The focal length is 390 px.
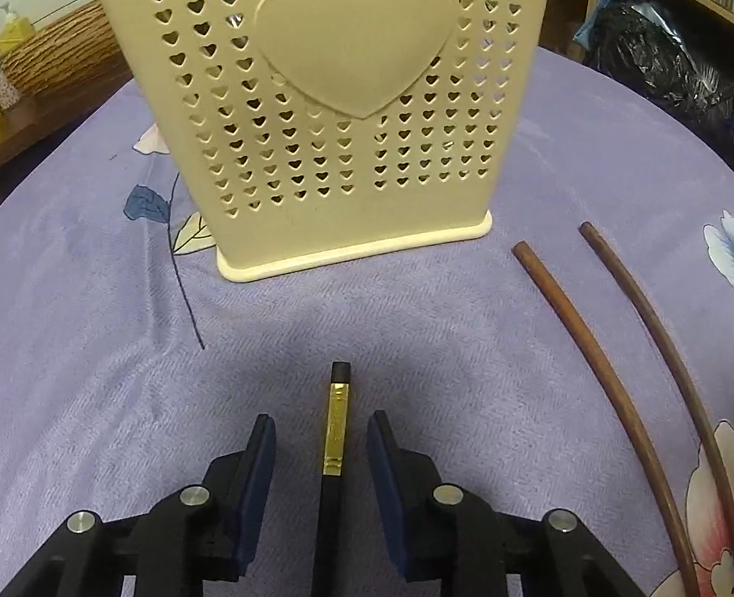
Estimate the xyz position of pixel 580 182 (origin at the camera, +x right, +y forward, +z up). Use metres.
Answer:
(0.135, 0.208, 0.074)

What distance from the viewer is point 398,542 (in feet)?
0.226

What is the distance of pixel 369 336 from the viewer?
0.481ft

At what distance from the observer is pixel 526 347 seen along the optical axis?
0.144m

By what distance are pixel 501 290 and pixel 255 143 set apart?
0.114m

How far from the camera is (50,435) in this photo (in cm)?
11.5

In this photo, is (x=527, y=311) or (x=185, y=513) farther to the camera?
(x=527, y=311)

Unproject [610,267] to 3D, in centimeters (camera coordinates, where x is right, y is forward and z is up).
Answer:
(12.4, 16.7, 1.8)

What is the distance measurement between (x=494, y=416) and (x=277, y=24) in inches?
5.55

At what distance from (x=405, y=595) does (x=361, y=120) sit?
0.494 feet

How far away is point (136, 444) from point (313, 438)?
6.8cm

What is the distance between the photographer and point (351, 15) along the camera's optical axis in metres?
0.084

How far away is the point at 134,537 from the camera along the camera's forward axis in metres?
0.060

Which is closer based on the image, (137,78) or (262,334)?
(137,78)

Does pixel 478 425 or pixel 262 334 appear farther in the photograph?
pixel 262 334

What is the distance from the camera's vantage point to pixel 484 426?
0.413 ft

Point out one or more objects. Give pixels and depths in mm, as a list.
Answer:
- black chopstick (330, 532): 103 mm
- cream holder (321, 93): 104 mm

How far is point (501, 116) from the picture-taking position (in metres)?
0.127
